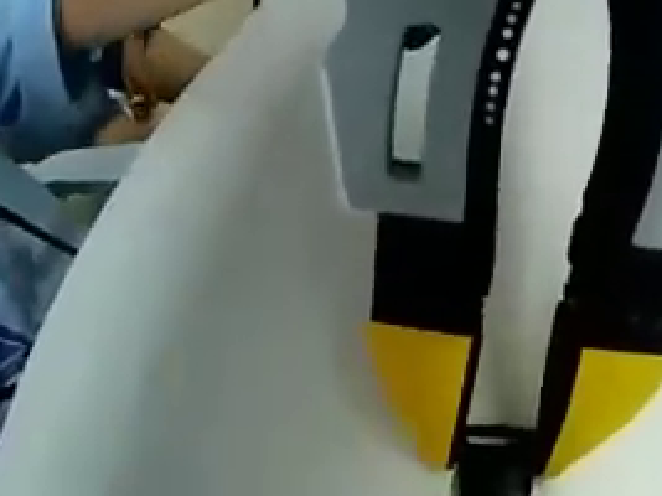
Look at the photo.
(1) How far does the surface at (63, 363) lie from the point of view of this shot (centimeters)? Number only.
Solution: 17.4
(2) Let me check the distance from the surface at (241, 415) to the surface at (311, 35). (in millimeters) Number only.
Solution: 202
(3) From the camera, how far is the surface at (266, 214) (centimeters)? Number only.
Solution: 19.6
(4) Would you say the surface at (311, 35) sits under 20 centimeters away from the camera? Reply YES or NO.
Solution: NO
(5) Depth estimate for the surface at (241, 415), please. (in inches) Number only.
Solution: 6.0
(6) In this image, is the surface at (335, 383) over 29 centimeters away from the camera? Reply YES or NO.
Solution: NO
